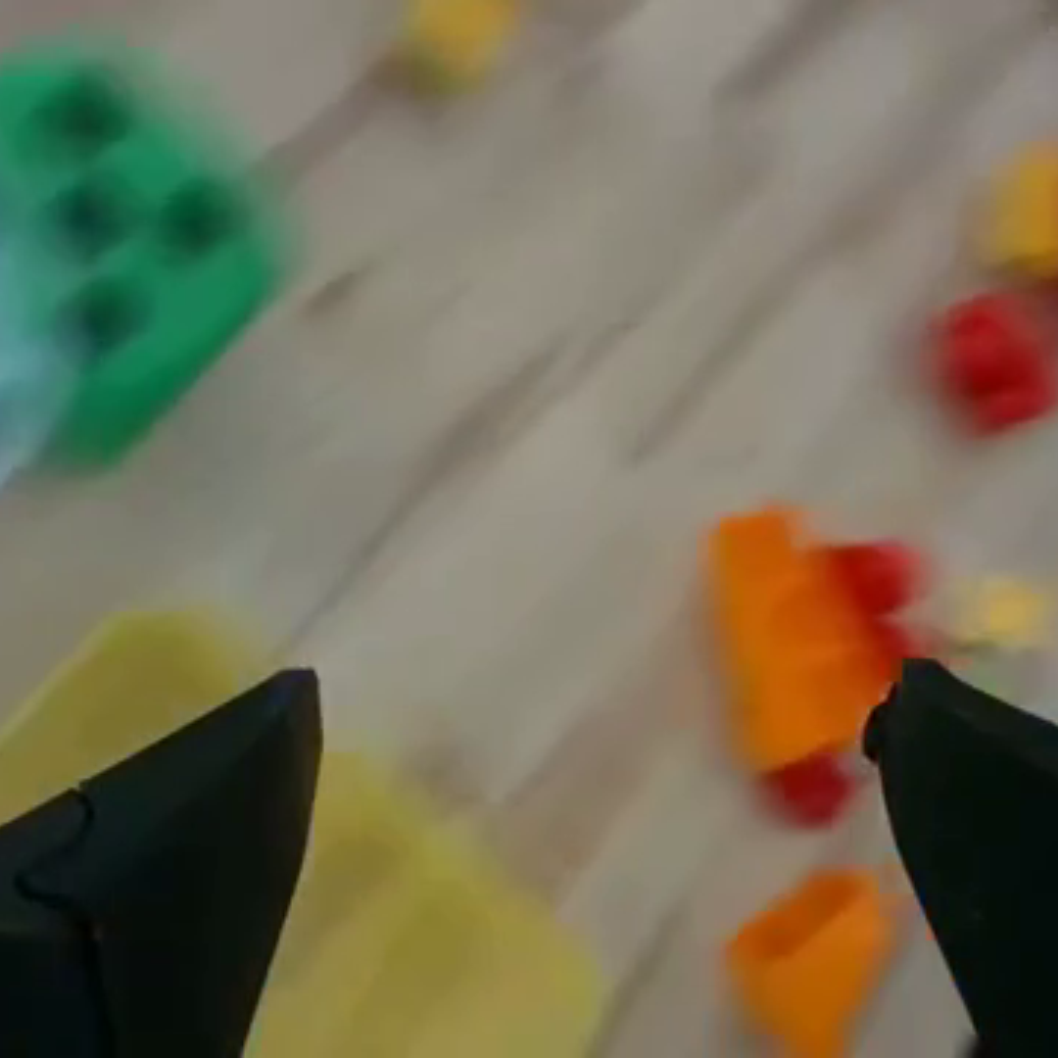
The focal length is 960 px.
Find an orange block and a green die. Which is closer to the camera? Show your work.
Orange block: at (800, 648), depth ≈ 35.8 cm
Green die: at (101, 180), depth ≈ 21.9 cm
Compare the depths: 21.9 < 35.8
Closer to the camera: green die
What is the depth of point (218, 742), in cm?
8.5
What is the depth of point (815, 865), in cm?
41.1
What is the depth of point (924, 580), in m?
0.450
